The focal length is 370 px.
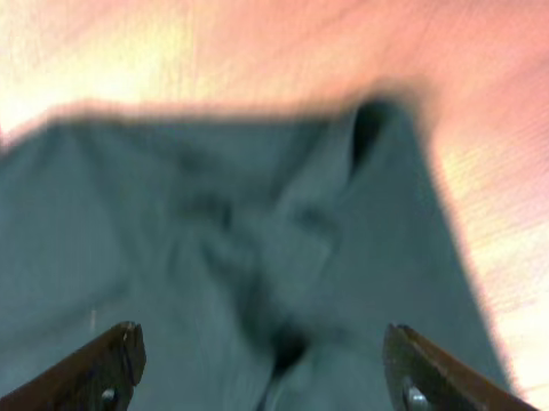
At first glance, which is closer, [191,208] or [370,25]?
[370,25]

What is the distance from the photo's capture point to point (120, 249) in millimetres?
319

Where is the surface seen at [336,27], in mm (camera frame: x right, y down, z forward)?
(43, -124, 258)

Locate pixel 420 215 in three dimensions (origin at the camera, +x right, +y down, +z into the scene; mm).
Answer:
(98, 7, 252)

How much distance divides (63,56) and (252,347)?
0.299 meters

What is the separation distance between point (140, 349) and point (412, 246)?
20.5 cm

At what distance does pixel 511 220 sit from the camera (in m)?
0.238

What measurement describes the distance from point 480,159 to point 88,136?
0.307 meters

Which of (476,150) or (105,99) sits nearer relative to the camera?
(476,150)

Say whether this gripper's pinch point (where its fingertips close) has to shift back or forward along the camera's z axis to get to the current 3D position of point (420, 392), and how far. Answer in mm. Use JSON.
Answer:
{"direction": "back", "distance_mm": 19}

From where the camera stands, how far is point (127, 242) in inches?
12.46

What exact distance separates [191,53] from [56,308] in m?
0.266

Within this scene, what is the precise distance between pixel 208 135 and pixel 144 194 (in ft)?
0.250

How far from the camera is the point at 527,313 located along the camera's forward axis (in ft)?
0.785

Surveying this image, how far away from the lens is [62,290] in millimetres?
340

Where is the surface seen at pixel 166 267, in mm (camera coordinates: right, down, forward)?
(-91, 52, 308)

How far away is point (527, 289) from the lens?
0.782ft

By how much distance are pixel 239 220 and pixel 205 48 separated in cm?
13.6

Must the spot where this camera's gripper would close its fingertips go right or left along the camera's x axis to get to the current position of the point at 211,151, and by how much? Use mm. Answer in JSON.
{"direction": "left", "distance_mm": 47}

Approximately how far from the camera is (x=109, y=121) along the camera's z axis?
313 mm

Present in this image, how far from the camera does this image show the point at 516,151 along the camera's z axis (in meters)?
0.234

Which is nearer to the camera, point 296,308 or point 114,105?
point 296,308

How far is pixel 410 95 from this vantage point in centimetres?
24.8

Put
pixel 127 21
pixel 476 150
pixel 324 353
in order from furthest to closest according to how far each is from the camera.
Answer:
pixel 127 21 → pixel 324 353 → pixel 476 150

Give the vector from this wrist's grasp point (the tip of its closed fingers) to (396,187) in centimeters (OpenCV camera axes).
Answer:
(8.6, -4.7, 16.0)

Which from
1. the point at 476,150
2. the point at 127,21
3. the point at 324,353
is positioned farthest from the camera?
the point at 127,21

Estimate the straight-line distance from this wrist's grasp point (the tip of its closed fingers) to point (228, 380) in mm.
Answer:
235
